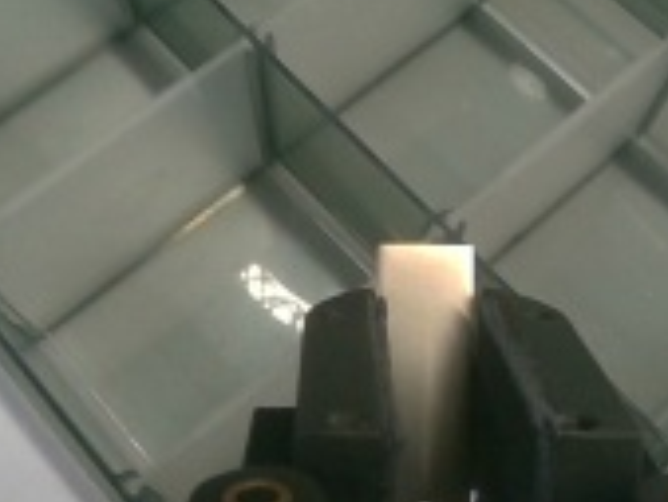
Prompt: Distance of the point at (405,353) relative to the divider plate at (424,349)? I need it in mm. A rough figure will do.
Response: 2 millimetres

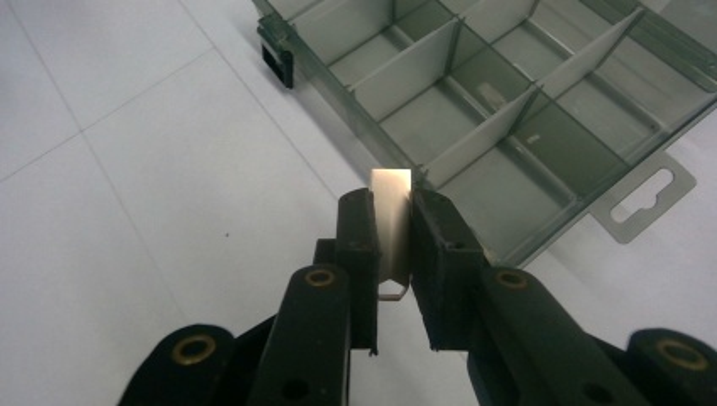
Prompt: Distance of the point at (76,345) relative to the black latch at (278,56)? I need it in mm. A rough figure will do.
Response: 171 millimetres

